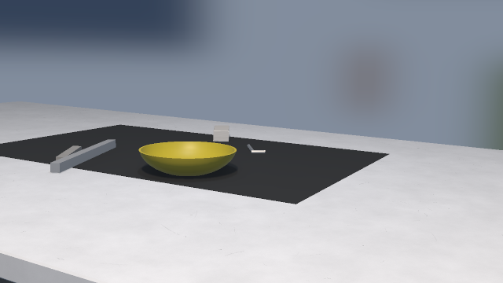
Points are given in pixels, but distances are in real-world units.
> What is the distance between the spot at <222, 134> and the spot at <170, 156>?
About 257mm.
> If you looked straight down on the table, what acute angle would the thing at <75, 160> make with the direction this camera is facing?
About 8 deg.
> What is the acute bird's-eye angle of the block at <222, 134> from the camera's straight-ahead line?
About 2 deg.
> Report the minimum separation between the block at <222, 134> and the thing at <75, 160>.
About 205mm.
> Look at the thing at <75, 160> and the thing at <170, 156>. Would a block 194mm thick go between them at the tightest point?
No.
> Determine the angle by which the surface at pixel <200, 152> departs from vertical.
About 44 deg.
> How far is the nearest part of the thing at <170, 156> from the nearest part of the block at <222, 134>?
About 218mm.
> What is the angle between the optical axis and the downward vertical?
About 81 deg.
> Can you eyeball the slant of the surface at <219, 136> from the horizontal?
About 90 deg.
